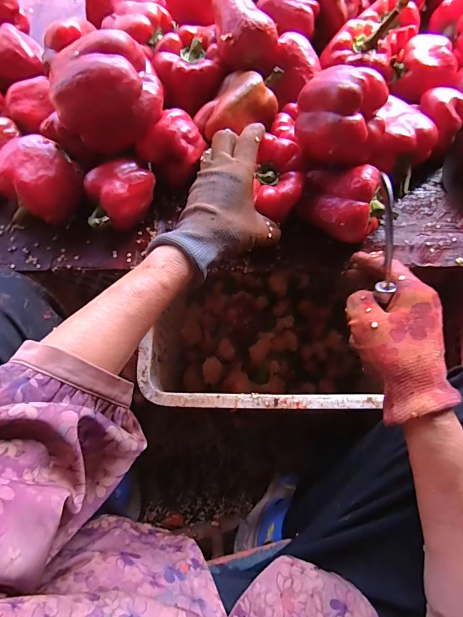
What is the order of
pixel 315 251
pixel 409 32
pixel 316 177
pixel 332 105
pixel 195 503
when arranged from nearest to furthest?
pixel 332 105 → pixel 316 177 → pixel 409 32 → pixel 195 503 → pixel 315 251

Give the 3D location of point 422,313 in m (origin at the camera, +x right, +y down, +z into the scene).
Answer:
(0.144, 0.004, 0.276)

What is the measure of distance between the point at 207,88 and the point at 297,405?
1.259 ft

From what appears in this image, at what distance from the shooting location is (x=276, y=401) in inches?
16.79

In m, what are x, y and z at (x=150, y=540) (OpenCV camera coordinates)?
(-0.072, 0.204, 0.321)

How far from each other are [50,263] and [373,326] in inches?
13.56

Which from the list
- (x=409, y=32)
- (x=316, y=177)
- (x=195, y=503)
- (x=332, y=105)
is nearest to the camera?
(x=332, y=105)

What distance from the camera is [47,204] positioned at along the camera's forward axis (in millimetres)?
385

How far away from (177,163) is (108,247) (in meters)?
0.122

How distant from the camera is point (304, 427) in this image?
0.666 meters

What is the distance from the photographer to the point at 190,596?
0.264 m

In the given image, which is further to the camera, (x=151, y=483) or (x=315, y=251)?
(x=315, y=251)

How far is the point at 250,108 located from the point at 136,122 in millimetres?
123

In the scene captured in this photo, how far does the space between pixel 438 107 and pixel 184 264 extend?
0.352 meters

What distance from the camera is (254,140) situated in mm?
356

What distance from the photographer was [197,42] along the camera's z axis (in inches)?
16.96

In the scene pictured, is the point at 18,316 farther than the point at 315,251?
No

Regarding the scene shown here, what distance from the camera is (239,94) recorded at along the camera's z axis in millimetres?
388

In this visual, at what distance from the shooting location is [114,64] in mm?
329

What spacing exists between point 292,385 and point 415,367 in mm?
364

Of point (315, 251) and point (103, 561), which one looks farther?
point (315, 251)

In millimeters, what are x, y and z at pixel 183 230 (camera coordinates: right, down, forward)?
(-43, -69, 323)

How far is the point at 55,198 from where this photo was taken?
386 millimetres
